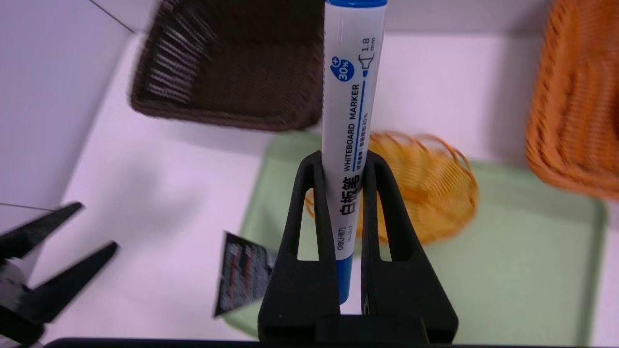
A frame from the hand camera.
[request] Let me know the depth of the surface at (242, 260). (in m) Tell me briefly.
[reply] Somewhere near 0.306 meters.
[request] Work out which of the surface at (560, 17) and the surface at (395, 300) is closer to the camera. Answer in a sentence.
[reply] The surface at (395, 300) is closer.
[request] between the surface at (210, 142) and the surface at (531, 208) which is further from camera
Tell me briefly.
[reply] Farther: the surface at (210, 142)
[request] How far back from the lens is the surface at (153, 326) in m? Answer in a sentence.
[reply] It's roughly 0.450 meters from the lens.
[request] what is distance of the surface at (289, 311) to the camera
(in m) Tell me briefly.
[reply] Estimated at 0.066 meters.
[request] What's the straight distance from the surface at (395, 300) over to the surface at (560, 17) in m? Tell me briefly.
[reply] Around 0.337 meters.
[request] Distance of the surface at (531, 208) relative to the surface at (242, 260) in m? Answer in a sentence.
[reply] It comes to 0.296 meters.
